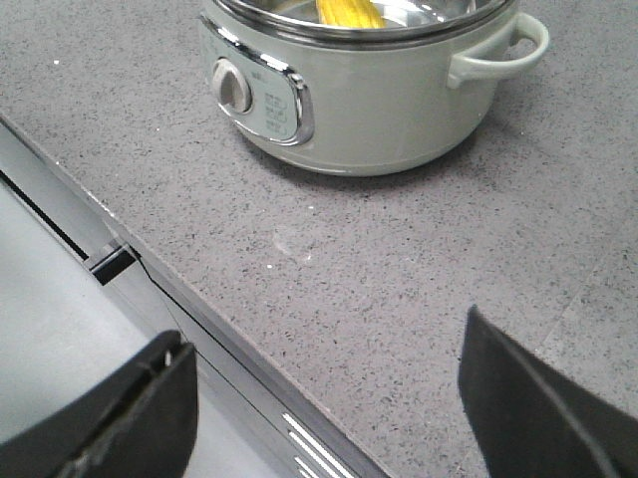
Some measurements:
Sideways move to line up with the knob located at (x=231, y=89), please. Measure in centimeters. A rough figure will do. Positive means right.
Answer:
-6
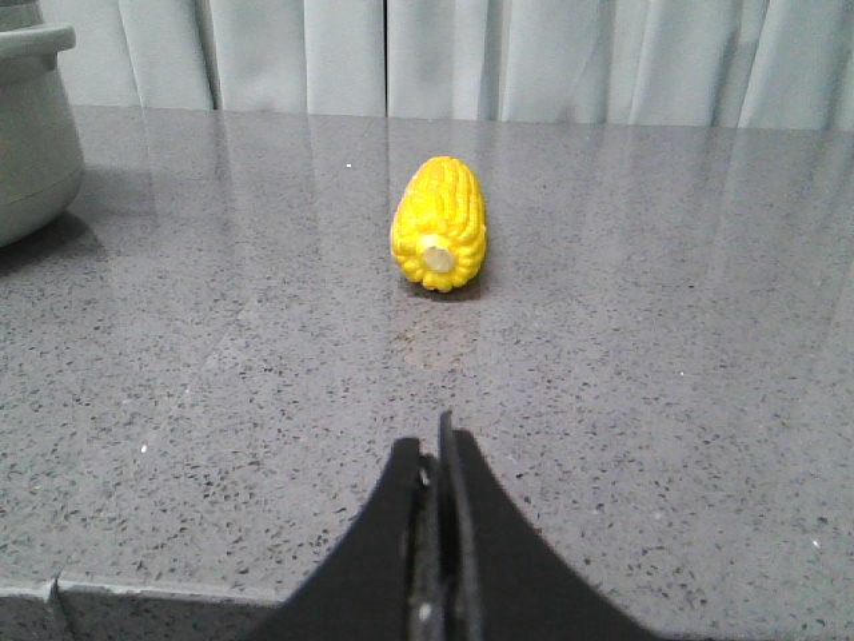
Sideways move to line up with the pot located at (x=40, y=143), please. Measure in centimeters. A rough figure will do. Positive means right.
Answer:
-22
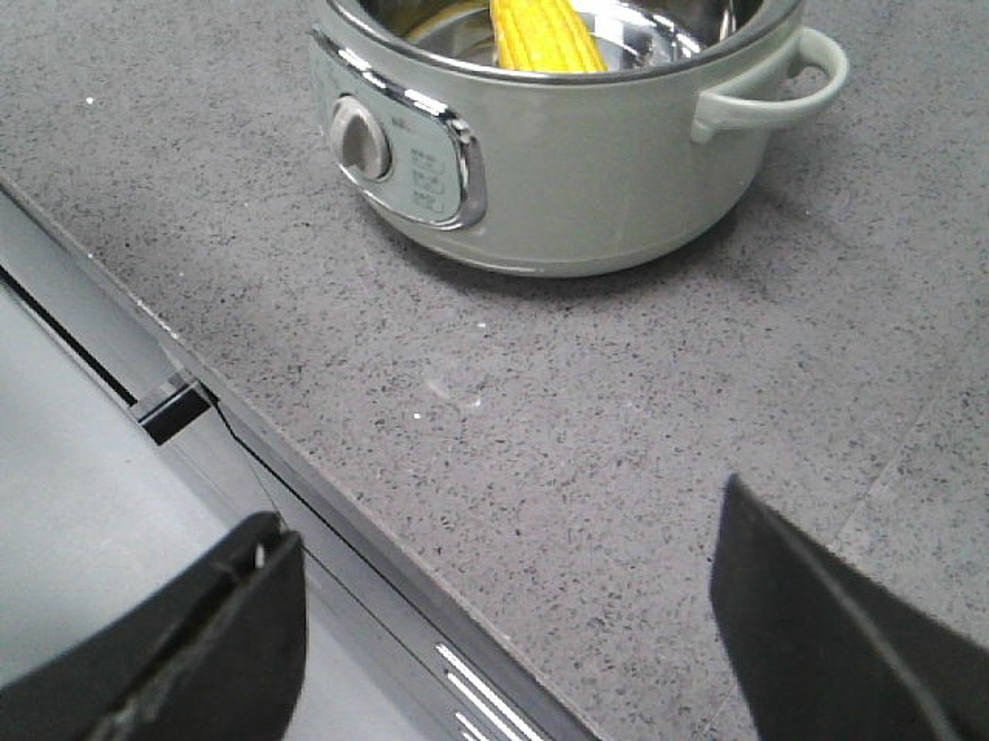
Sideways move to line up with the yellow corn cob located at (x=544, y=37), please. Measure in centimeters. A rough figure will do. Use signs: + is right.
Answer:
2
